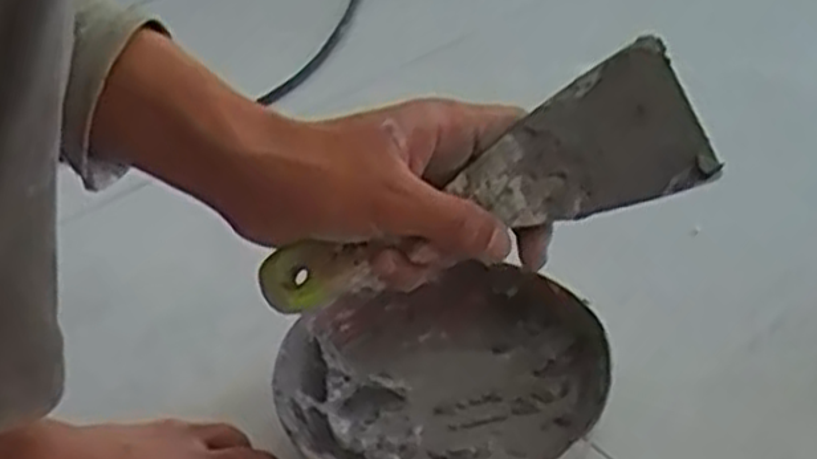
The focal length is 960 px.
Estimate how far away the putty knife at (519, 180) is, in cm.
42.2
